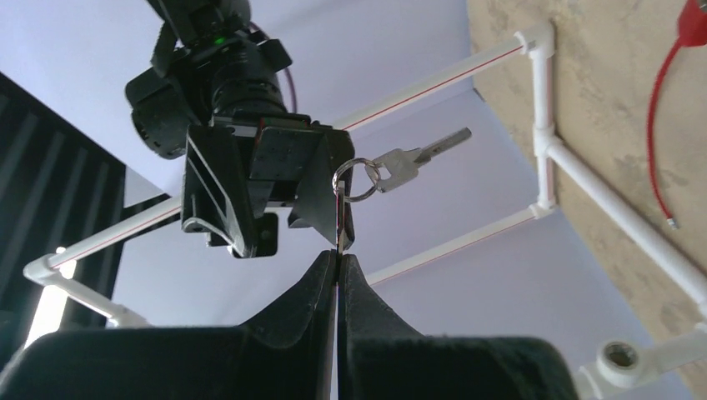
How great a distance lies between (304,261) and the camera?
889 mm

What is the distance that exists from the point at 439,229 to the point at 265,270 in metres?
0.445

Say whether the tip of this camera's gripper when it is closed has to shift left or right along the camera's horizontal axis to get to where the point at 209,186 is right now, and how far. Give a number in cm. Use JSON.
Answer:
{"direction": "left", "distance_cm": 7.8}

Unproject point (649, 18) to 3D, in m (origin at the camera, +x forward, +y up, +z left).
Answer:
(0.338, 0.176, -0.277)

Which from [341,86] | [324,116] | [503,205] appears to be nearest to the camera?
[503,205]

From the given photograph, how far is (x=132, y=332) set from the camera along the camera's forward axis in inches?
1.33

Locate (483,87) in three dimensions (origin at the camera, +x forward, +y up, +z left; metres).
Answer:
(0.898, 0.290, -0.312)

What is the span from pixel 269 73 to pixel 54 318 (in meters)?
1.796

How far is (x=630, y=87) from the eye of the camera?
0.397 m

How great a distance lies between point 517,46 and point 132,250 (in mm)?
1136

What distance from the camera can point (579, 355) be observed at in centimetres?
63.4

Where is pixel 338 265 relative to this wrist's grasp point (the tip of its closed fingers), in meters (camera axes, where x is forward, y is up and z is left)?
(-0.021, 0.002, -0.001)

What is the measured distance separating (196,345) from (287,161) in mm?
214

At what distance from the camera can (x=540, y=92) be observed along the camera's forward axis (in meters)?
0.553

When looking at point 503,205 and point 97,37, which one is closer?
point 97,37

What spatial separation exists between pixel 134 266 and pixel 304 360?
1192 millimetres

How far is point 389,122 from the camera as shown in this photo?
1.026 metres

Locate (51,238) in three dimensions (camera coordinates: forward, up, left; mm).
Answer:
(1903, -192, 1655)

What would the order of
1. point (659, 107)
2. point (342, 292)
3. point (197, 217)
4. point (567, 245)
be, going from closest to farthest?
point (342, 292) → point (197, 217) → point (659, 107) → point (567, 245)

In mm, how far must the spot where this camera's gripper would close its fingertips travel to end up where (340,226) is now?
46

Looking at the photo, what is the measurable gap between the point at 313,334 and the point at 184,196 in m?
0.198

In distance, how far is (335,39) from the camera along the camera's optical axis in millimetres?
786

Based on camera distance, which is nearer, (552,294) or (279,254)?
(552,294)

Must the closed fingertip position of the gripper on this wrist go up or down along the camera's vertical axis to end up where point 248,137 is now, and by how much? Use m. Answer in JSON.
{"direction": "up", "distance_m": 0.065}

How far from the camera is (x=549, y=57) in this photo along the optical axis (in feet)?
1.677

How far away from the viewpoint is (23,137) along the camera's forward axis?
6.650 feet

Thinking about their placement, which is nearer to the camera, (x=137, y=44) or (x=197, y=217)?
(x=197, y=217)
